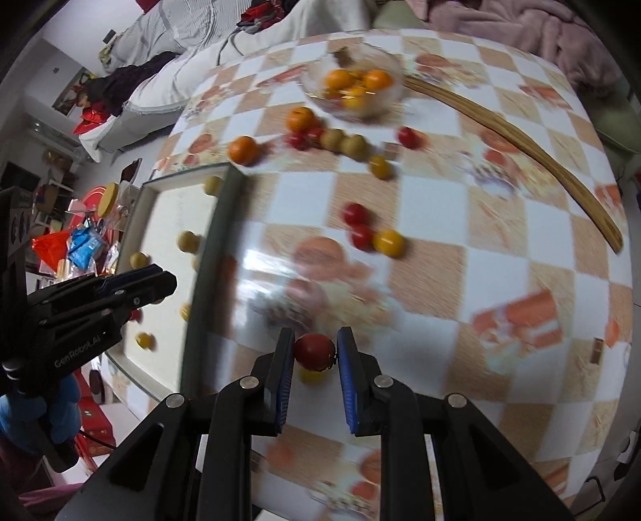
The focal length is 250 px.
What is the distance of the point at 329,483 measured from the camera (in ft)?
0.557

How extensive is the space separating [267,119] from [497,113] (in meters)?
0.309

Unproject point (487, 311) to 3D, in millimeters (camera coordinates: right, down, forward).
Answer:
(142, 32, 165)

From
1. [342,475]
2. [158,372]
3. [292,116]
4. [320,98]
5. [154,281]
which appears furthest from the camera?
[158,372]

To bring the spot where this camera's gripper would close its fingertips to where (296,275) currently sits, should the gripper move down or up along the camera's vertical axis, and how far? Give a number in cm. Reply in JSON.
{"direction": "up", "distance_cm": 3.4}

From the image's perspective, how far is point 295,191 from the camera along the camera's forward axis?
0.249 meters

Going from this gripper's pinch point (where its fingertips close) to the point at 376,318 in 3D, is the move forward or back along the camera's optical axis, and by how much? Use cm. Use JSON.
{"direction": "forward", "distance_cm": 6.7}

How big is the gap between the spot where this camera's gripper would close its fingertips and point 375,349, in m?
0.083

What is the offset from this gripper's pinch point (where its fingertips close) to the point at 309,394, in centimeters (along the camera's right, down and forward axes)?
(-0.5, 7.1, 7.1)

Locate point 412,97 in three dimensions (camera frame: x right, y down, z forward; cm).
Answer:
(12.0, -21.5, 22.8)

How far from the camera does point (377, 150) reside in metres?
0.228

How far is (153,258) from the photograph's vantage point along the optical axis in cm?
30.5

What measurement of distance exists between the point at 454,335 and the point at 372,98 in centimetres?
23.3

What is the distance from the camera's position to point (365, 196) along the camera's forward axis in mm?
222

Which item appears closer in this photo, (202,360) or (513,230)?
(513,230)

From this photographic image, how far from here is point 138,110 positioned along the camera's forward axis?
96.5 centimetres

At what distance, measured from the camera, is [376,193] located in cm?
21.9

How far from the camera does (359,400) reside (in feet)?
0.236

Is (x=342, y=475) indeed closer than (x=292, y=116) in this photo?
Yes

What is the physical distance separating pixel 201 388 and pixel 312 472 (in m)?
0.152

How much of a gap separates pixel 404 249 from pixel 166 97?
1.437 meters

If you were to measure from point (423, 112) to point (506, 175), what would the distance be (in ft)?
0.388

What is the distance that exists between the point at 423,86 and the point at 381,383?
1.060ft

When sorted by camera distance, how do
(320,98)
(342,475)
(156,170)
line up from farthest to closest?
(156,170)
(320,98)
(342,475)

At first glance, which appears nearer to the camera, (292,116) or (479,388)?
(479,388)

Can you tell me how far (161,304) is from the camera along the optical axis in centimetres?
27.9

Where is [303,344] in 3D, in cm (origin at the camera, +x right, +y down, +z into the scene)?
(-0.5, 3.4, 11.5)
